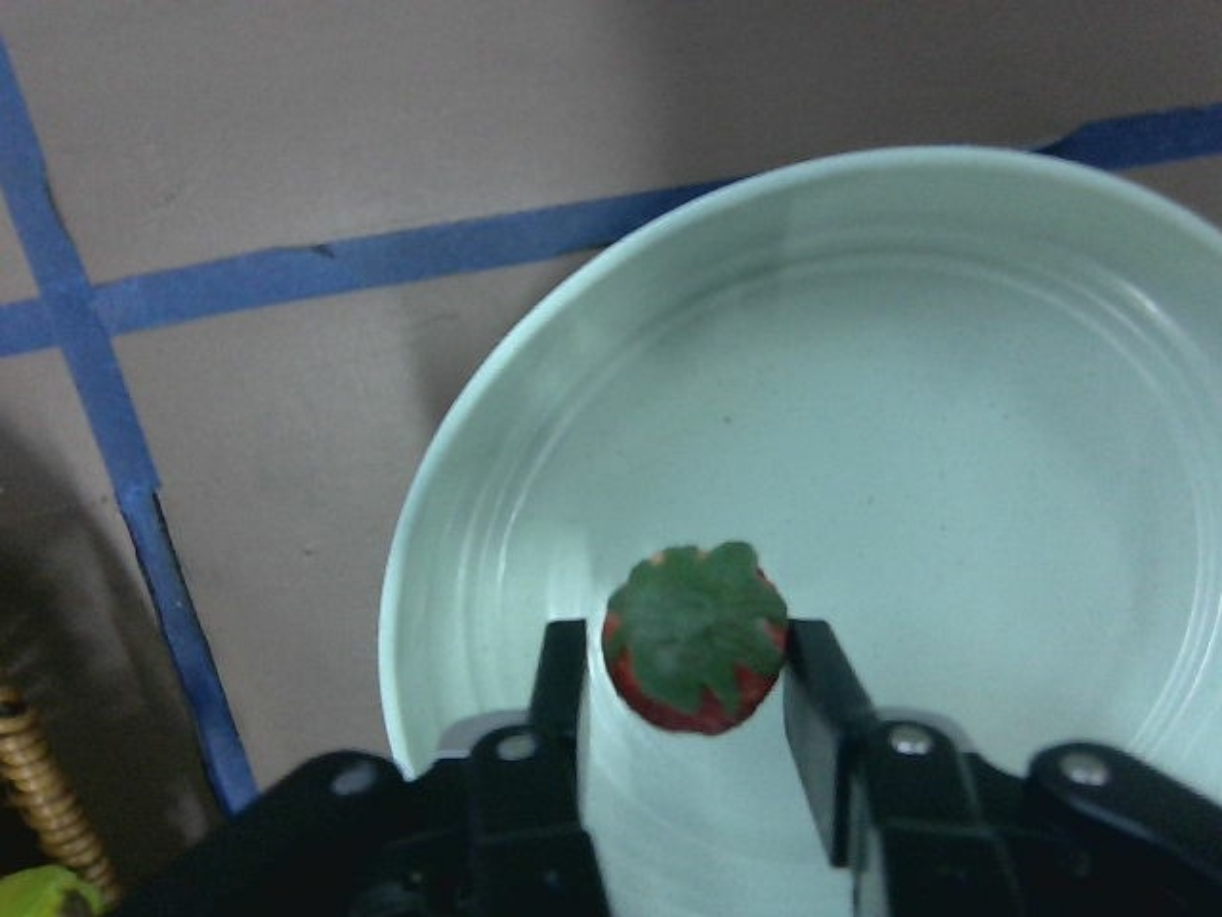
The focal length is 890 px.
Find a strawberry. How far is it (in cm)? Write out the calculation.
Position in the image: (694, 629)
Opposite edges: (687, 546), (702, 733)
Apparent size = √((702 − 687)² + (733 − 546)²) = 188 px
Real size ≈ 3.1 cm
Depth = focal length × real size / apparent size = 890 × 3.1 / 188 = 14.7 cm
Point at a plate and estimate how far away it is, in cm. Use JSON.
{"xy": [913, 371], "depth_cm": 17.6}
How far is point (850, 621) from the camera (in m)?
0.19
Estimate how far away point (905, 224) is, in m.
0.16
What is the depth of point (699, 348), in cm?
17.0
